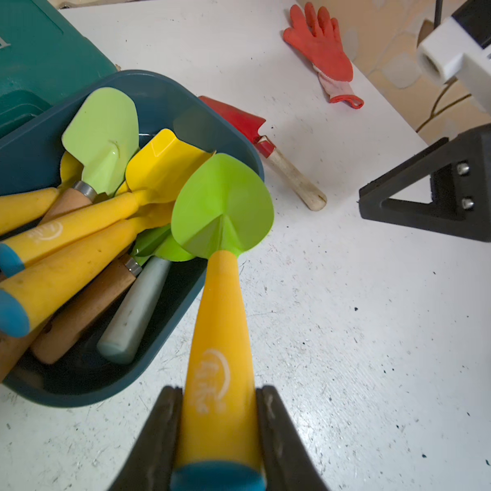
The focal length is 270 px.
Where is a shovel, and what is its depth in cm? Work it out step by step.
Position in the image: (245, 121)
Opposite edges: (228, 104), (325, 203)
Apparent size = √((325 − 228)² + (203 − 104)²) = 139 px
Actual size ≈ 16.4 cm
Distance from the camera = focal length × actual size ÷ apparent size = 270 × 16.4 ÷ 139 = 31.9 cm
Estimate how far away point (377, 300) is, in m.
0.33
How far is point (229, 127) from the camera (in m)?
0.26
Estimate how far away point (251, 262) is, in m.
0.29
